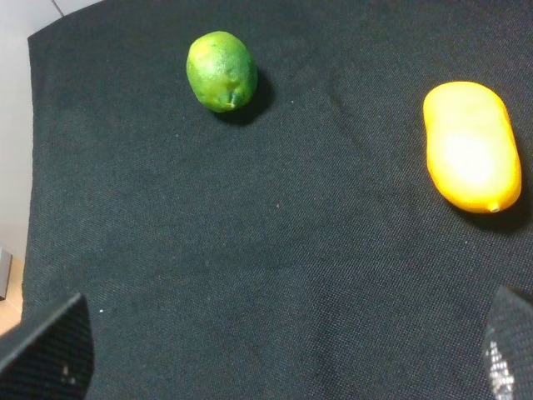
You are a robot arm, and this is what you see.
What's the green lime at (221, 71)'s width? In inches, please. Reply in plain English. A grasp on the green lime at (221, 71) requires a jaw opening of about 1.9 inches.
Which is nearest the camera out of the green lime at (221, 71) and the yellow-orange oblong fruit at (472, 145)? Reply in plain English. For the green lime at (221, 71) versus the yellow-orange oblong fruit at (472, 145), closer to the camera is the yellow-orange oblong fruit.
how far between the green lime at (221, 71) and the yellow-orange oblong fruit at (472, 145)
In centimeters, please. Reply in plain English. Going straight from the green lime at (221, 71) to the yellow-orange oblong fruit at (472, 145) covers 17.0 centimeters.
